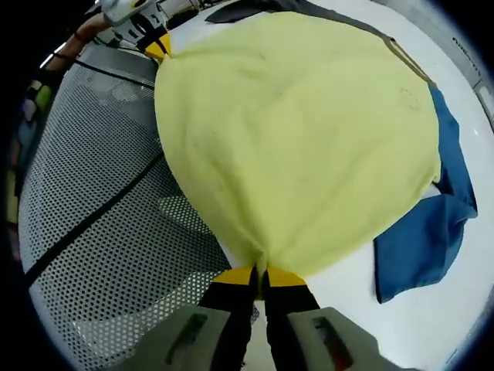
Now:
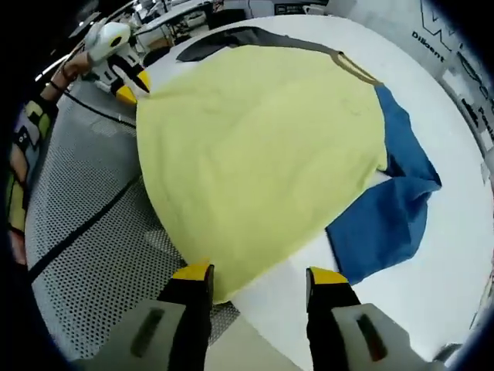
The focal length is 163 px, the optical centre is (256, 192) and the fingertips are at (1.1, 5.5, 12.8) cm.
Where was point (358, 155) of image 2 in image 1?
[416, 159]
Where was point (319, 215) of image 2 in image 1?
[376, 221]
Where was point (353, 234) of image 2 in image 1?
[397, 249]
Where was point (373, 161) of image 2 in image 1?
[430, 170]
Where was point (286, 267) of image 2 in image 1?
[327, 276]
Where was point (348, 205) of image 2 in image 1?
[401, 216]
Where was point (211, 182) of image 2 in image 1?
[247, 159]
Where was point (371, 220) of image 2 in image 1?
[414, 236]
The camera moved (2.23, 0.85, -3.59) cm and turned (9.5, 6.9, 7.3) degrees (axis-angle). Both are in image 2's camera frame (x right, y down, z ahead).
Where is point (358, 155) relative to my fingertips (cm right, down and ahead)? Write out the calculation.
In image 1: (416, 159)
Lens distortion: too large to triangulate
Estimated depth ≈ 15.8 cm
Right of the camera ≈ 11.8 cm
Down from the camera ≈ -4.3 cm
From the fingertips = (right, down, depth) − fingertips = (11.8, -4.3, 15.8) − (1.1, 5.5, 12.8) = (10.7, -9.8, 3.0) cm
If I closed now, would that point be between the fingertips? no
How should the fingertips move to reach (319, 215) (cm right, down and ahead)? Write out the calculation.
In image 1: (376, 221)
Lens distortion: too large to triangulate
Estimated depth ≈ 14.5 cm
Right of the camera ≈ 6.0 cm
Down from the camera ≈ 2.1 cm
From the fingertips = (right, down, depth) − fingertips = (6.0, 2.1, 14.5) − (1.1, 5.5, 12.8) = (4.9, -3.4, 1.7) cm
If I closed now, would that point be between the fingertips? no
